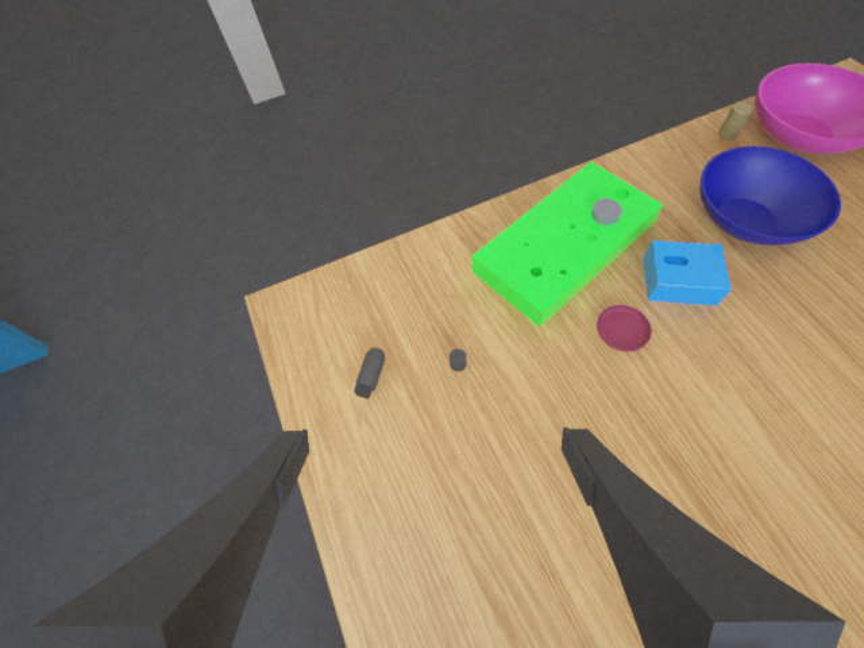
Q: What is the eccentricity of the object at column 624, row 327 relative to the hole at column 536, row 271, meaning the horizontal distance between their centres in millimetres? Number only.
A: 96
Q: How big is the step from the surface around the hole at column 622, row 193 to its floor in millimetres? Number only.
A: 5
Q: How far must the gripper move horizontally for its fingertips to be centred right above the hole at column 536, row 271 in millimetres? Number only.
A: 240
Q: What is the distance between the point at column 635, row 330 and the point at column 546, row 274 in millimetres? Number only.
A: 101
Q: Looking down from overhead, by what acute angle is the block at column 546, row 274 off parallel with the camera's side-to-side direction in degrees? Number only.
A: 42
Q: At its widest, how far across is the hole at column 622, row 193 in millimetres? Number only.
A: 15
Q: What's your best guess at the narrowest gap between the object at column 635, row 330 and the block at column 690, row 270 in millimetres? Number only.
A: 21
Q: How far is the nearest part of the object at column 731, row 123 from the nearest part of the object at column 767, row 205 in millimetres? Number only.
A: 67
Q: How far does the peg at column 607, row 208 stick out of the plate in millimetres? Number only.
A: 9
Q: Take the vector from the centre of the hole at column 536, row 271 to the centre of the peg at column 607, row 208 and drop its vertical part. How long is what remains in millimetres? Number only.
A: 105
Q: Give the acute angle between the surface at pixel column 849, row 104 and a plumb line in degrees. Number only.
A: 42
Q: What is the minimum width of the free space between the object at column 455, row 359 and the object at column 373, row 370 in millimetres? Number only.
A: 62
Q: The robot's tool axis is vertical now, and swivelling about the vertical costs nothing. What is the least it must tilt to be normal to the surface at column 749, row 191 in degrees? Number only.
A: 41
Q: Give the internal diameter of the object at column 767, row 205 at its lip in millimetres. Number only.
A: 122
